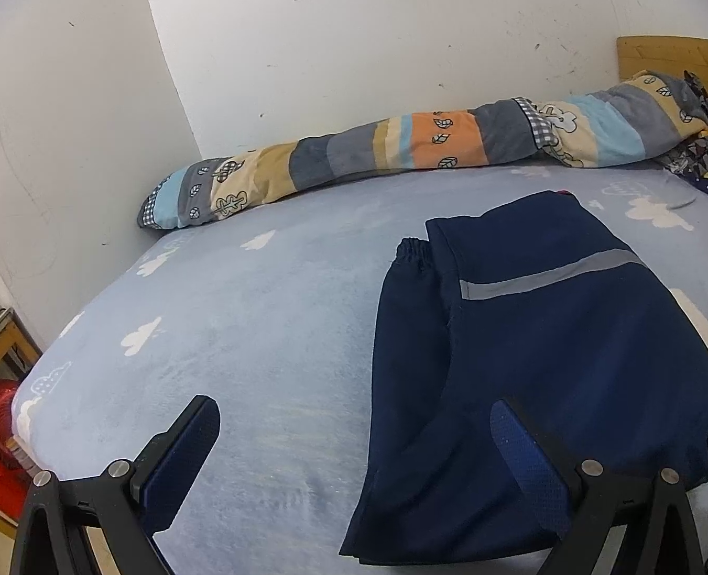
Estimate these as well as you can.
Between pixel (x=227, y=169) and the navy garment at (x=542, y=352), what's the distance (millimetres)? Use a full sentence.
As the crow flies, pixel (x=227, y=169) to the navy garment at (x=542, y=352) is 921 millimeters.
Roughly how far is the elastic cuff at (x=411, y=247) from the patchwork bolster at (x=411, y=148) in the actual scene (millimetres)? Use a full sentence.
distance from the elastic cuff at (x=411, y=247) to the patchwork bolster at (x=411, y=148) is roughly 458 millimeters
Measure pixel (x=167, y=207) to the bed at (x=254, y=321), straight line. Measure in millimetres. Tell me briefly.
Straight-line distance, pixel (x=167, y=207) to the bed at (x=254, y=321): 767 millimeters.
